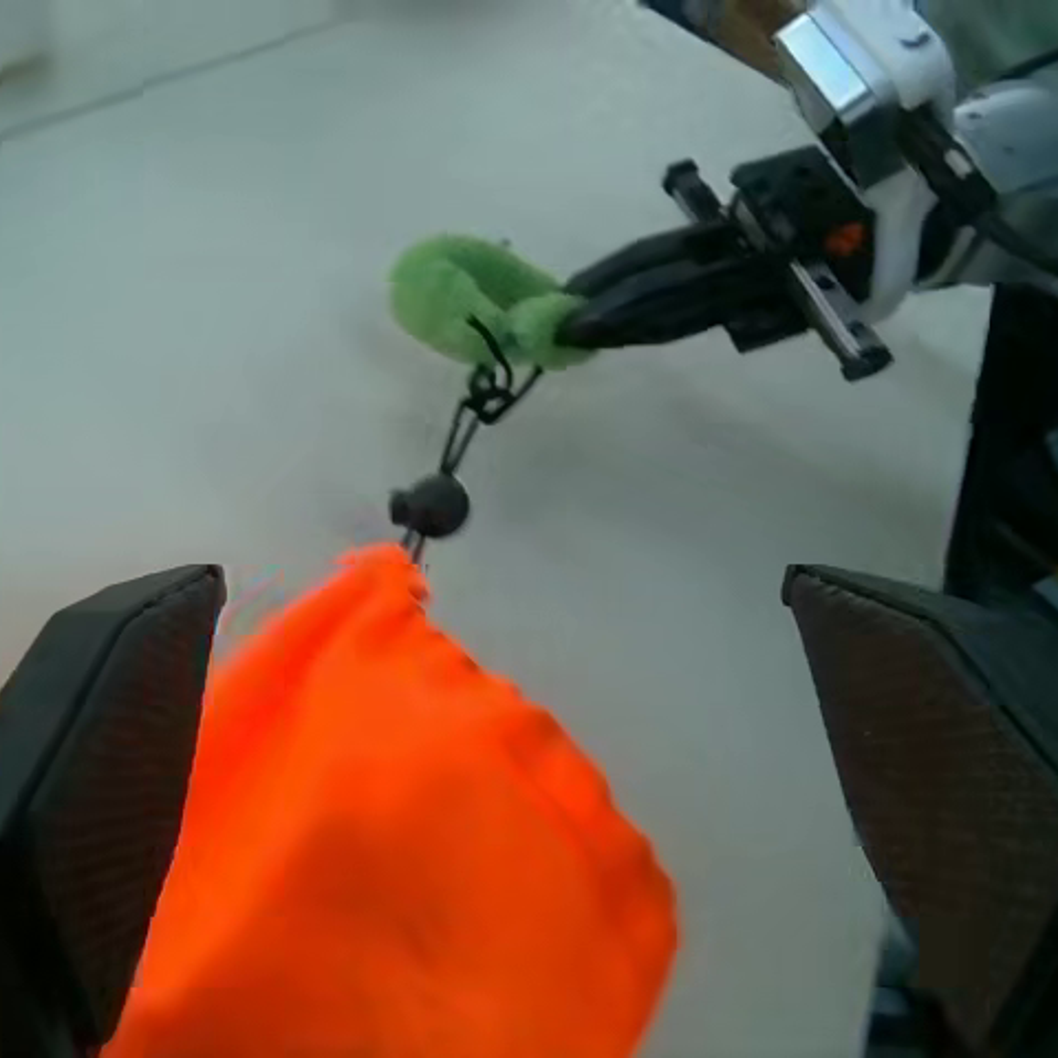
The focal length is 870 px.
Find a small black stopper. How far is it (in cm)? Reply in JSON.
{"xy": [433, 508], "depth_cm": 24.6}
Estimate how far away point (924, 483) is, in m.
0.382
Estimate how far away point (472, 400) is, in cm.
29.4
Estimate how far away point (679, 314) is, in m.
0.284
